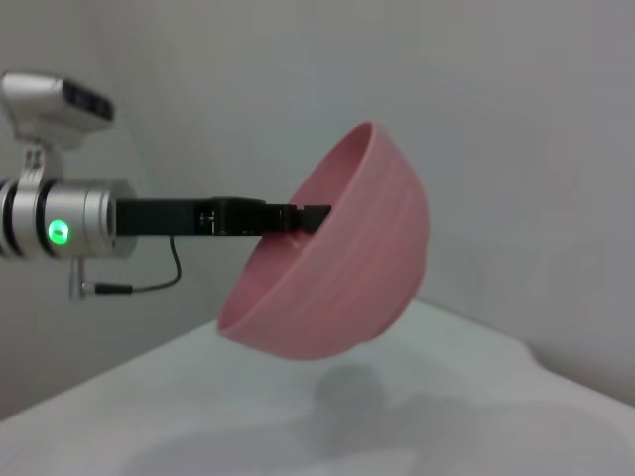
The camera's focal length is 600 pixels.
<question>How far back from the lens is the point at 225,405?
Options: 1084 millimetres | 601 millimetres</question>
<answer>601 millimetres</answer>
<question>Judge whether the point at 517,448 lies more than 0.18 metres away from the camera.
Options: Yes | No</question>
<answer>Yes</answer>
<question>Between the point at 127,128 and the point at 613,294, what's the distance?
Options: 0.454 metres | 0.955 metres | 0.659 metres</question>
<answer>0.955 metres</answer>
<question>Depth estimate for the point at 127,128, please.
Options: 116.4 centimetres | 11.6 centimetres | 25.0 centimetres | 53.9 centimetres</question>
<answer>116.4 centimetres</answer>
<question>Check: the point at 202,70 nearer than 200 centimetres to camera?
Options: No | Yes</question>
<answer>Yes</answer>
